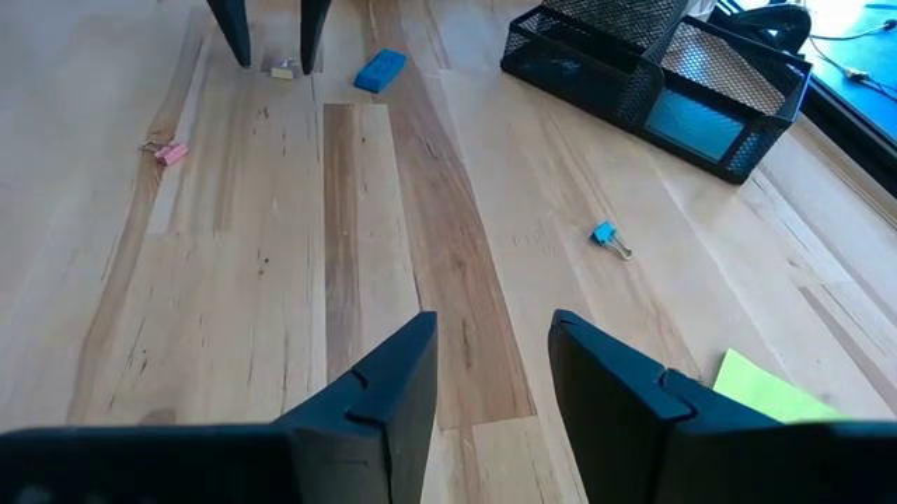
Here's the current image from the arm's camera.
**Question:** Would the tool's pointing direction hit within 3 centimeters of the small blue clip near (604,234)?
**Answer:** No

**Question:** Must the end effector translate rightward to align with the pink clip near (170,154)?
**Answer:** No

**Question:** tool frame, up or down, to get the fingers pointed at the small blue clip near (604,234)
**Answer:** Down.

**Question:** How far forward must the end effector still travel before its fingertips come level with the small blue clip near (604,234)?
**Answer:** Roughly 15.6 centimeters.

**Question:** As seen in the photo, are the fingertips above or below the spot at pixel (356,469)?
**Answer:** Above.

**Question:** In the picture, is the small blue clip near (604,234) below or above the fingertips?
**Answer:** Above.

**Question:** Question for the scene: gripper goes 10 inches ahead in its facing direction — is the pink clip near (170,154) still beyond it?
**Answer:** No

